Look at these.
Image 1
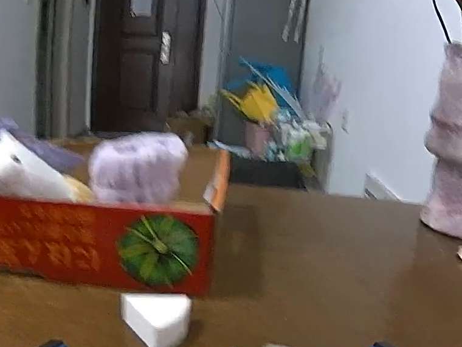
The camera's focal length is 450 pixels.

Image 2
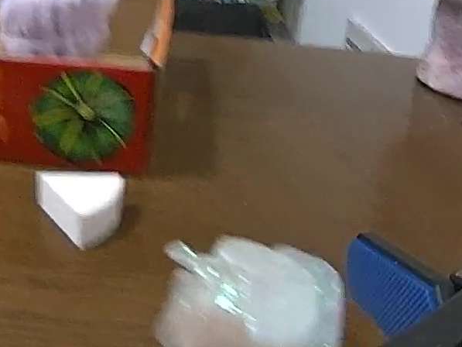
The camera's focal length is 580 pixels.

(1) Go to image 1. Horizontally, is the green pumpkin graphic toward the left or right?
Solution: left
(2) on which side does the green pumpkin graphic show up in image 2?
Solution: left
